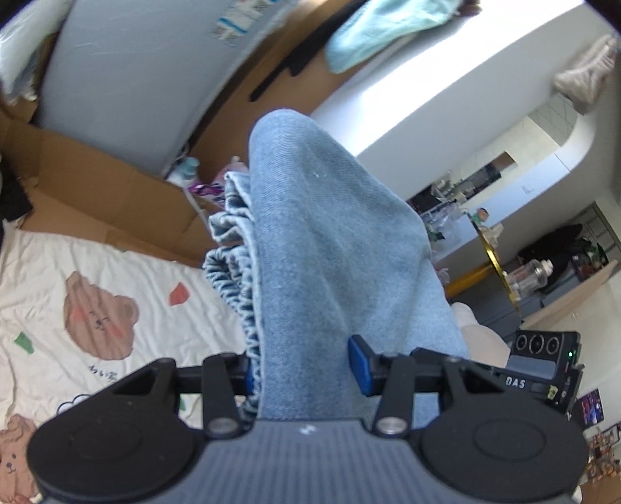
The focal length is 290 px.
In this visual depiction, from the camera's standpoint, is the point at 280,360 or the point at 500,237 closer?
the point at 280,360

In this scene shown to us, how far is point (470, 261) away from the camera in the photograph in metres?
2.073

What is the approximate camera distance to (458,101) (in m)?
0.523

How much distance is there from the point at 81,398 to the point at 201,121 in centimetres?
85.8

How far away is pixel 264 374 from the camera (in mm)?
97

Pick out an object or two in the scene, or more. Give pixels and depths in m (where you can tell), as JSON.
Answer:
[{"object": "bear-print sheet", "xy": [78, 279], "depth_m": 0.514}, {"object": "denim garment", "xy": [330, 271]}]

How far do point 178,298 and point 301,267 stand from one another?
27.29 inches

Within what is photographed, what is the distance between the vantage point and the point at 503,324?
7.317 feet

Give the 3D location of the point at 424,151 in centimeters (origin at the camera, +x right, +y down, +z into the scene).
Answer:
(29.3, -29.9, 64.1)

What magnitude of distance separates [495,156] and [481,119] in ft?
8.891

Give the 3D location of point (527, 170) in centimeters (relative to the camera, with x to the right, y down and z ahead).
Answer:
(222.9, -101.3, 216.0)

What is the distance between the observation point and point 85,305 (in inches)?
19.78

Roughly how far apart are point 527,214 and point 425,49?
70.44 inches

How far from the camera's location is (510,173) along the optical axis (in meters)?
2.372

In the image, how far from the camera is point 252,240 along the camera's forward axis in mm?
118

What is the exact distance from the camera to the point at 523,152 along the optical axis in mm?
2200

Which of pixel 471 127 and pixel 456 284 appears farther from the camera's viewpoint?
pixel 456 284

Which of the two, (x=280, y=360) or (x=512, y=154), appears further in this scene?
(x=512, y=154)
